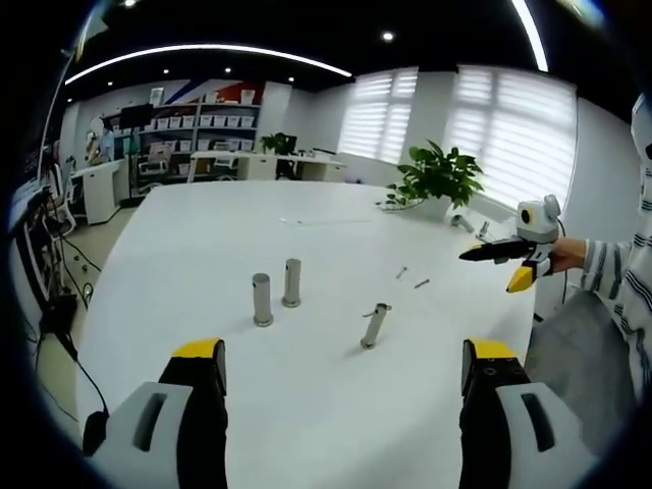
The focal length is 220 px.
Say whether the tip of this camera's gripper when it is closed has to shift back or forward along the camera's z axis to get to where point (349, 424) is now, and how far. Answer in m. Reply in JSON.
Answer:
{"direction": "forward", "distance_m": 0.033}

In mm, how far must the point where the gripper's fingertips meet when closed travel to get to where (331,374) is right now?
110

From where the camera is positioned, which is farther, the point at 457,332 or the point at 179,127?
the point at 179,127

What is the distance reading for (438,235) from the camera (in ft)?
2.380

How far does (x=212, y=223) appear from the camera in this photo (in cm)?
45.6

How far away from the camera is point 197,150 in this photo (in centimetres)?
362.0

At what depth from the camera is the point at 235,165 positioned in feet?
12.481

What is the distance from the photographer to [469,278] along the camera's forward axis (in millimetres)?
459

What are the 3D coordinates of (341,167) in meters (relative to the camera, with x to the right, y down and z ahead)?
(0.015, -1.315, 3.317)

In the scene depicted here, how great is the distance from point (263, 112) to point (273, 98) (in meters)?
0.467

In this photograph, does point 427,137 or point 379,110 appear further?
point 379,110

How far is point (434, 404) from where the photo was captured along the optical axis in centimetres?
17.1

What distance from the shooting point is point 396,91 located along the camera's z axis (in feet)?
9.207

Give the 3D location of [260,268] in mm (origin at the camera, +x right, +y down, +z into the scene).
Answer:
(-135, 33, 343)

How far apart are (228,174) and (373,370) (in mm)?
4664

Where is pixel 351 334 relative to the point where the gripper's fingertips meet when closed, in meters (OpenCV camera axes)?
(0.010, 0.049, 0.141)

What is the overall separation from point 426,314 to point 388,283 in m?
0.092

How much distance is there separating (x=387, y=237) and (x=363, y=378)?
44.1 centimetres

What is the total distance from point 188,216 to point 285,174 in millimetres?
3623

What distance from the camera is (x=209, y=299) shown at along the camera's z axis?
0.250m

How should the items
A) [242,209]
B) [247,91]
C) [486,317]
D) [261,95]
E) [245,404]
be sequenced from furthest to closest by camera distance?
1. [261,95]
2. [247,91]
3. [242,209]
4. [486,317]
5. [245,404]

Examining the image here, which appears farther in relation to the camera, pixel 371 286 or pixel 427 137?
pixel 427 137

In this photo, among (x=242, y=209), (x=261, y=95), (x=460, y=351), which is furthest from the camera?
(x=261, y=95)

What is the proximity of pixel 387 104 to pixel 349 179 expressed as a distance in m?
1.590

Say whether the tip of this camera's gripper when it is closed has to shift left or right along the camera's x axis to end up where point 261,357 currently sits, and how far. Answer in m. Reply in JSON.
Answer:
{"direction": "left", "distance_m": 0.088}

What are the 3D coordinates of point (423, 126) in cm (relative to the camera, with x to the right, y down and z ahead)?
(117.4, -174.2, 256.2)

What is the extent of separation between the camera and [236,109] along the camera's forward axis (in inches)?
146.94
